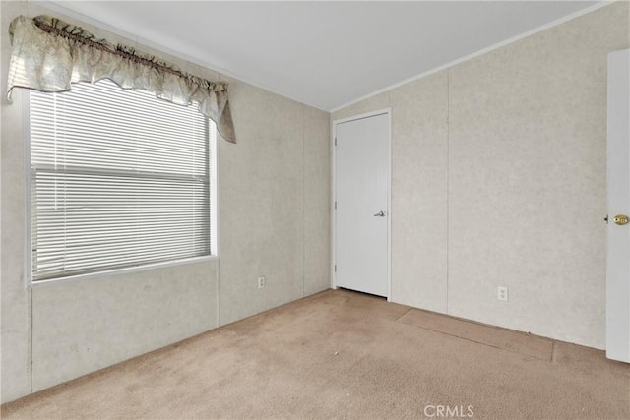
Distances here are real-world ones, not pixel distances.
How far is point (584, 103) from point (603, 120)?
0.19 m

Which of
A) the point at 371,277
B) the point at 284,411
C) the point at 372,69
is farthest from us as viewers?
the point at 371,277

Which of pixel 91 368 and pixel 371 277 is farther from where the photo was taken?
pixel 371 277

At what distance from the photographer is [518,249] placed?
8.81ft

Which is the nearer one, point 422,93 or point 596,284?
point 596,284

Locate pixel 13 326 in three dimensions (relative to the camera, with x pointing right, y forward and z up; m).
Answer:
(-1.69, 1.75, -0.65)

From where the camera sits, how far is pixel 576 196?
7.92 feet

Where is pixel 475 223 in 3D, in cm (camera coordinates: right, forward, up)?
(149, 290, -13)

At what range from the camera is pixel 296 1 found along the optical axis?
6.52ft

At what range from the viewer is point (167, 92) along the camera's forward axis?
7.67ft

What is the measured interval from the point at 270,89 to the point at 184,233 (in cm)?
167

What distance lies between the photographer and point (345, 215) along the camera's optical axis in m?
3.90

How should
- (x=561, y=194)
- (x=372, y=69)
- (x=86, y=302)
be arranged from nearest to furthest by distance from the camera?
(x=86, y=302), (x=561, y=194), (x=372, y=69)

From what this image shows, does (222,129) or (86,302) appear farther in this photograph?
(222,129)

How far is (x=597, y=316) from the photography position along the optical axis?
234cm

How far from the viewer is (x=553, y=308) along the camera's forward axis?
8.28 ft

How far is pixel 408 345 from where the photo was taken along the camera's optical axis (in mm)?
2439

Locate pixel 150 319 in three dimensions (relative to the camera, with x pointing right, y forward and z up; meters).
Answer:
(-1.22, 2.32, -0.81)

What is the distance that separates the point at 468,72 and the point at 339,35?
53.3 inches

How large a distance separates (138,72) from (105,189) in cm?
84

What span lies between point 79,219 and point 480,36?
331 centimetres

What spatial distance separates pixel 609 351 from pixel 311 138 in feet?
10.4

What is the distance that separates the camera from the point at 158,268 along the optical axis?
7.79 feet
